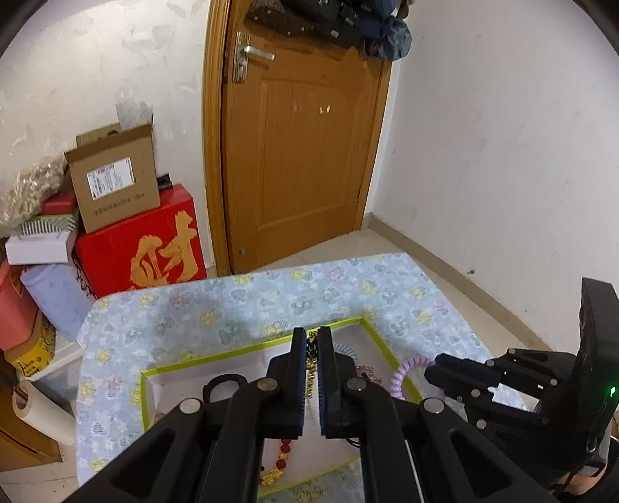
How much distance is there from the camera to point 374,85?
1.02 metres

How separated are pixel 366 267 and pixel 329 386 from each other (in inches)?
14.98

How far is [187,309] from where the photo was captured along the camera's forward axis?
323mm

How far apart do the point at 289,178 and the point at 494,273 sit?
1.09m

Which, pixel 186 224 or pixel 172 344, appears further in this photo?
pixel 186 224

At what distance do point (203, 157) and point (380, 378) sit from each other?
838mm

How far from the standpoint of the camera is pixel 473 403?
0.12m

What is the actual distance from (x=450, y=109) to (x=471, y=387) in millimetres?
1249

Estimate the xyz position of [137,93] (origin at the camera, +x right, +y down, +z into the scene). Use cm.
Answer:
(-51.2, -48.9, 50.4)

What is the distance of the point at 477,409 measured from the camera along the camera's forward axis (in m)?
0.11

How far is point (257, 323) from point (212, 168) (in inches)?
26.76

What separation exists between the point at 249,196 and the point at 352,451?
2.987 ft

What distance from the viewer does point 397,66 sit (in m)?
1.01

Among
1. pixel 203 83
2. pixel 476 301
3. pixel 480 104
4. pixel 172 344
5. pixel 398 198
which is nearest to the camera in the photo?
pixel 172 344

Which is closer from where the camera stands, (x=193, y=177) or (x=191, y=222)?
(x=191, y=222)

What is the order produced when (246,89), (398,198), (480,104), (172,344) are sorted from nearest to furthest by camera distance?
(172,344) → (246,89) → (480,104) → (398,198)

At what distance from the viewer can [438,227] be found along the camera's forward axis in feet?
3.97

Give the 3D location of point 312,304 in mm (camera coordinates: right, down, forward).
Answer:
(4, 76, 360)

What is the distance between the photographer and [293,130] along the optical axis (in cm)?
90.8

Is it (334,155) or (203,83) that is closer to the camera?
(203,83)

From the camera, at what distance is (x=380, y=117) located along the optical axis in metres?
1.15

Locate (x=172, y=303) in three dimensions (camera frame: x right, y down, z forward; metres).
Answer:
(-0.204, 0.074, 0.326)

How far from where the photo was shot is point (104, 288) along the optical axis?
0.57m
